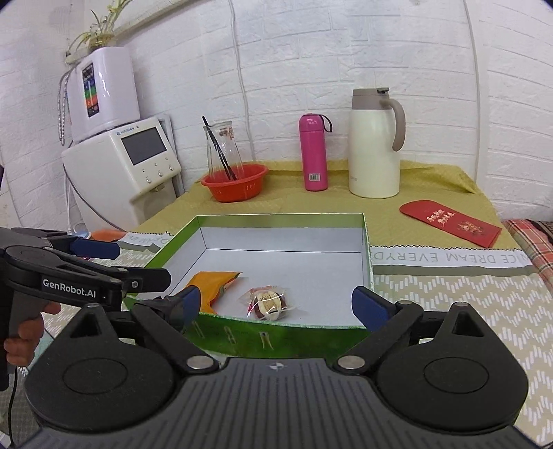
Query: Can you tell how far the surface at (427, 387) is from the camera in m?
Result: About 0.039 metres.
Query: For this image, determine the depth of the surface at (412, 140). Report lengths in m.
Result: About 0.592 metres.
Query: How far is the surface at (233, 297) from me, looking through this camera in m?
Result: About 0.335 metres.
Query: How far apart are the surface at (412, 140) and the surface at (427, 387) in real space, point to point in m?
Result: About 0.692 metres.
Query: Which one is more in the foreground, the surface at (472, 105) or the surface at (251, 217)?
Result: The surface at (251, 217).
